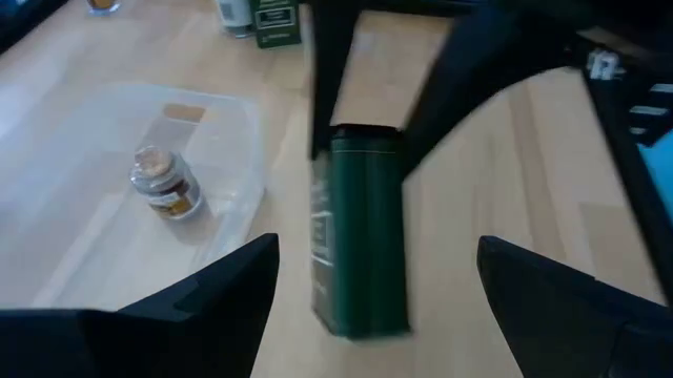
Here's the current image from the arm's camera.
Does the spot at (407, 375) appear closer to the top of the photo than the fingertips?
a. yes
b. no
b.
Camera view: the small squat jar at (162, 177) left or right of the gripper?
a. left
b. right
a.
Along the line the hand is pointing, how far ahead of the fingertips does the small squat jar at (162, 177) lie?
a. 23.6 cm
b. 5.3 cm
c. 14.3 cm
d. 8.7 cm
c.
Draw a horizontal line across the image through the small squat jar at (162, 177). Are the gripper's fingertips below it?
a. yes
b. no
a.
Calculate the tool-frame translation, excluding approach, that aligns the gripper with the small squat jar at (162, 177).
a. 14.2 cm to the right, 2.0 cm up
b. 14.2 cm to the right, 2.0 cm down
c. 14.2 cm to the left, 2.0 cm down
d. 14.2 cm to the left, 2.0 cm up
c.
